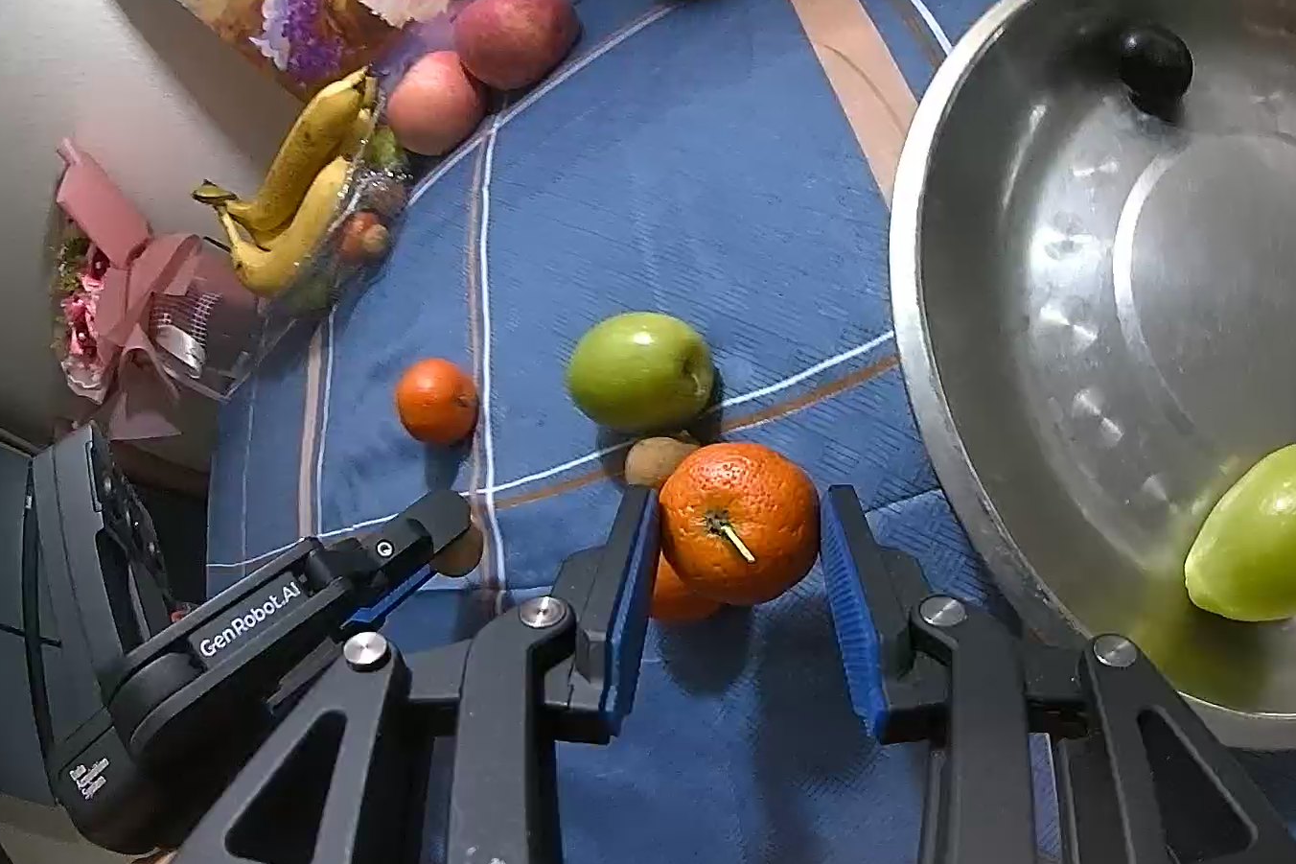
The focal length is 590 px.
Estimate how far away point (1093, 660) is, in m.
0.064
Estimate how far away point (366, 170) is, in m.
0.326
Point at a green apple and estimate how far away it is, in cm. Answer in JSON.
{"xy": [639, 371], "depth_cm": 17.2}
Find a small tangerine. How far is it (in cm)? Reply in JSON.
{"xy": [438, 401], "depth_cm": 23.1}
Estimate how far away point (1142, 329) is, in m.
0.133
